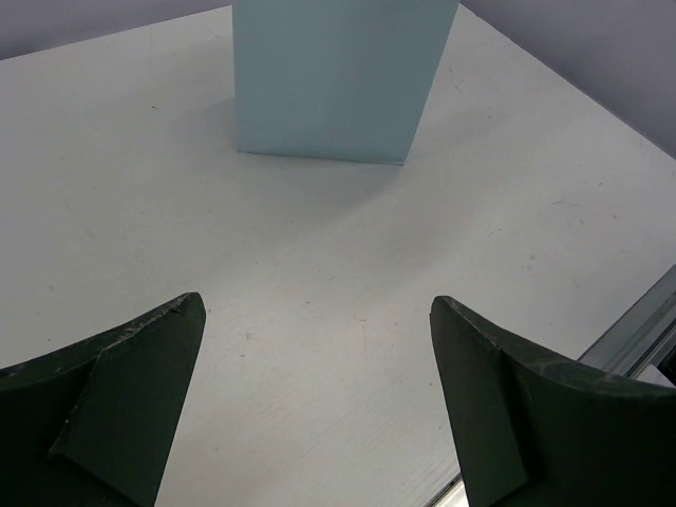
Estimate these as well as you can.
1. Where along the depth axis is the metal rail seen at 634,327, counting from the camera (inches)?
Approximately 17.5 in.
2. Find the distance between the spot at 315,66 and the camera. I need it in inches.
Approximately 15.8 in.
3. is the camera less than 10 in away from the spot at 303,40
No.
